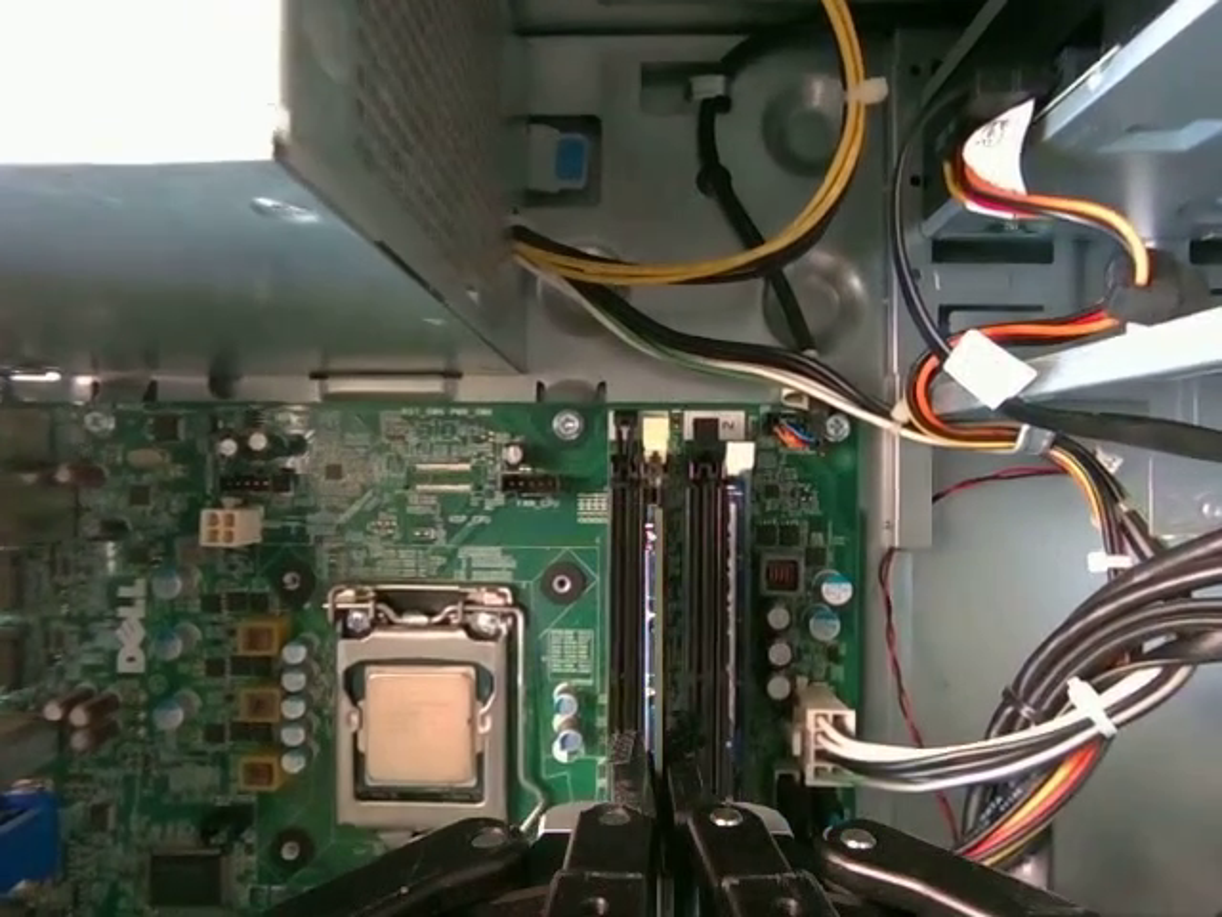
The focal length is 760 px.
Which side of the motherboard seen at (312, 635) would you tap to send it toward the middle of the picture, right or left?
=> left
Because of the square silver processor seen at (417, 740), which side of the frame is the risky lane, left or right?
=> left
To slide the square silver processor away from the centre of the photo, which side of it should I push, right or left?
=> right
